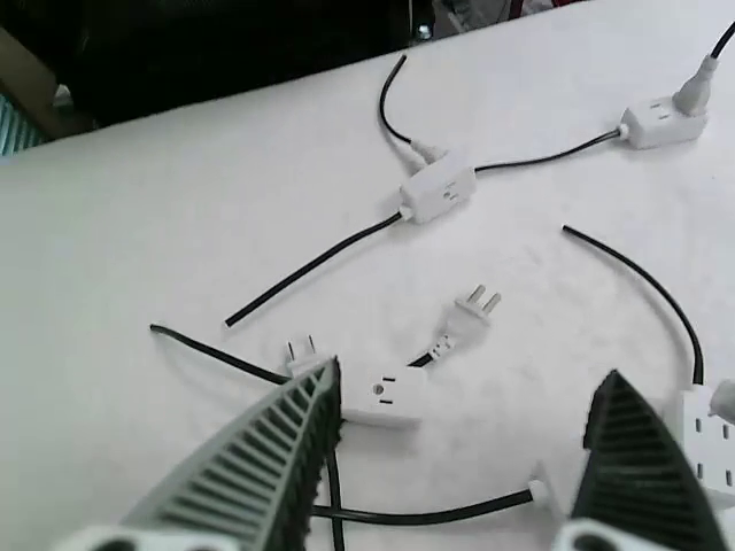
width of the plug at x=445, y=184 (mm)? A rough figure will do. Don't use digits.
Answer:
twenty-nine millimetres
From end to end, how long is the plug at x=445, y=184 (mm)? A rough figure will do. Don't use digits.
Answer:
forty-nine millimetres
depth from camera for the plug at x=445, y=184
[mm] A rough figure will do. Don't use digits.
Answer:
three hundred seven millimetres
